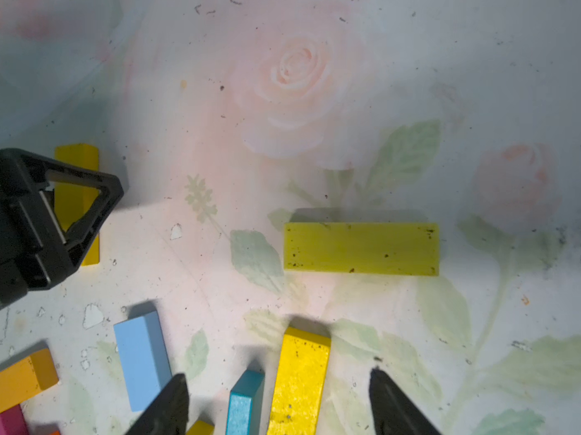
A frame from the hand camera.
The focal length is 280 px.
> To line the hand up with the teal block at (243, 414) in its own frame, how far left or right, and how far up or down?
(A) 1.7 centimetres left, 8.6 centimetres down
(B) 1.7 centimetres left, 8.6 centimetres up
A
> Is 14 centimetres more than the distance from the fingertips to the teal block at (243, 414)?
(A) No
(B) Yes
B
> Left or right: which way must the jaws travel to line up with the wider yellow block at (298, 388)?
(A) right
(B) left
A
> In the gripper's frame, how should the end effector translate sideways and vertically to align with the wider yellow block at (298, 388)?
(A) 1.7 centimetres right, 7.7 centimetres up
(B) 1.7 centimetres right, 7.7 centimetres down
B
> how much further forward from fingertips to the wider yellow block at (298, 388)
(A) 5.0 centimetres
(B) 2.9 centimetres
A
